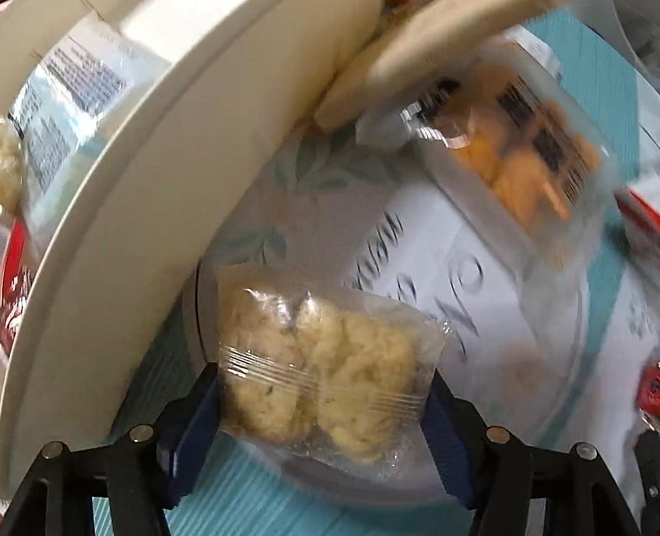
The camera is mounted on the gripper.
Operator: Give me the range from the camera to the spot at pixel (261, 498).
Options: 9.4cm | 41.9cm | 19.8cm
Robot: 9.4cm
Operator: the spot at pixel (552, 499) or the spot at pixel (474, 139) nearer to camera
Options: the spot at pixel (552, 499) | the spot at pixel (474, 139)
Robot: the spot at pixel (552, 499)
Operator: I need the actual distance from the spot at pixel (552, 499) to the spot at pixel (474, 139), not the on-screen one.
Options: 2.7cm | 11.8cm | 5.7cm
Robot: 11.8cm
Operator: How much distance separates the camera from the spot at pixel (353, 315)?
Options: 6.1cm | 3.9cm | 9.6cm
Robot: 9.6cm
